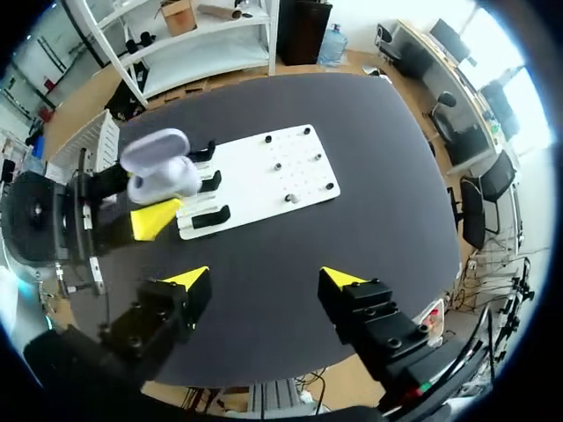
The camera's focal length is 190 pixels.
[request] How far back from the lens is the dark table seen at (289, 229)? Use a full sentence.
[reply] The dark table seen at (289, 229) is at a depth of 312 mm.
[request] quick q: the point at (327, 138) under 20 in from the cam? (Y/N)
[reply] Y
